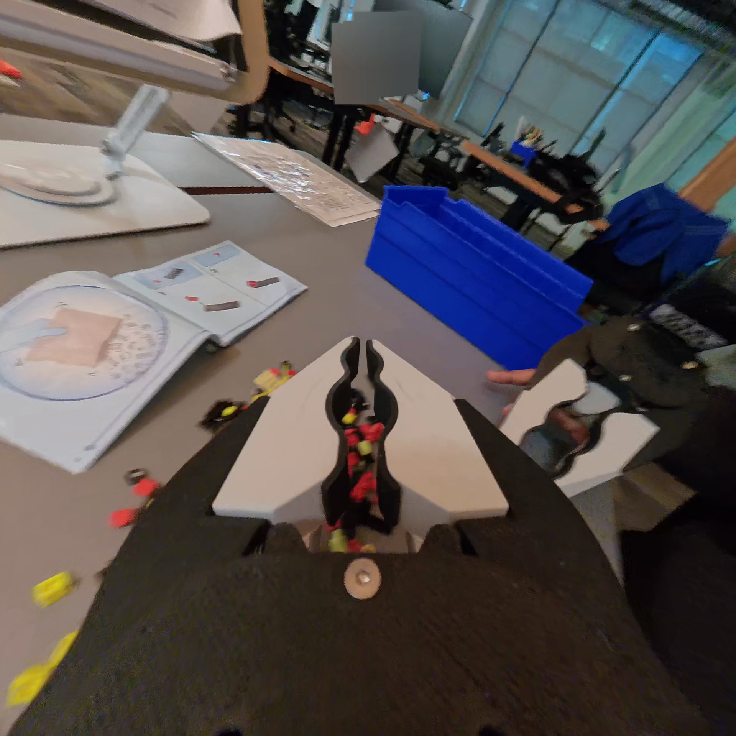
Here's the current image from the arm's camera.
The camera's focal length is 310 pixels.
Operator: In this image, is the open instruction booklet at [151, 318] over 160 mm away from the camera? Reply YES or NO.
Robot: YES
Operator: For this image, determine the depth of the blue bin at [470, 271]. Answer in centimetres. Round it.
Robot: roughly 36 cm
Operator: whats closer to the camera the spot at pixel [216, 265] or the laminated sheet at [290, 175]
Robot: the spot at pixel [216, 265]
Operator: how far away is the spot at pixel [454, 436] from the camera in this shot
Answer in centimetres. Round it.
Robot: roughly 8 cm
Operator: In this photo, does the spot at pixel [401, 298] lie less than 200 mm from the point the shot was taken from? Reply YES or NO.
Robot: NO
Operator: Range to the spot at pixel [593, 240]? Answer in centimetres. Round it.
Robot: roughly 213 cm
